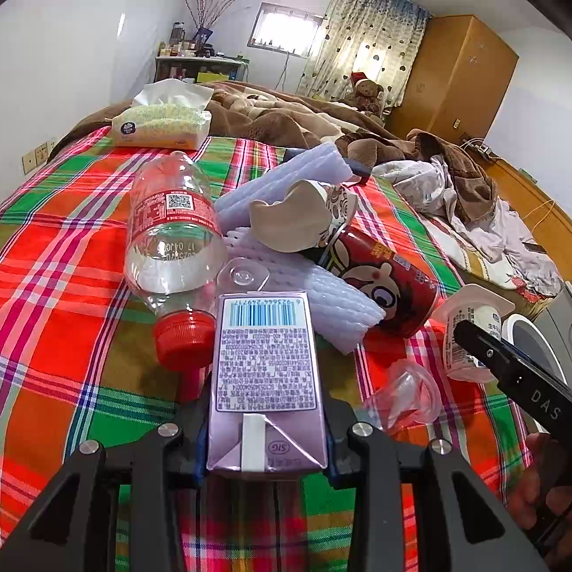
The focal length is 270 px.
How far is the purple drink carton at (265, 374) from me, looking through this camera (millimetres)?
89 mm from the camera.
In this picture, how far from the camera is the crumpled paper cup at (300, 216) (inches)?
Maybe 5.7 in.
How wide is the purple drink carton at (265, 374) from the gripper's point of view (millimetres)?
Just about 37 mm.
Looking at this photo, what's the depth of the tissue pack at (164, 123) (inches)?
11.2 in, roughly.
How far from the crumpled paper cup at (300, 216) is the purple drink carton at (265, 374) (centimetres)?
9.4 cm or so.
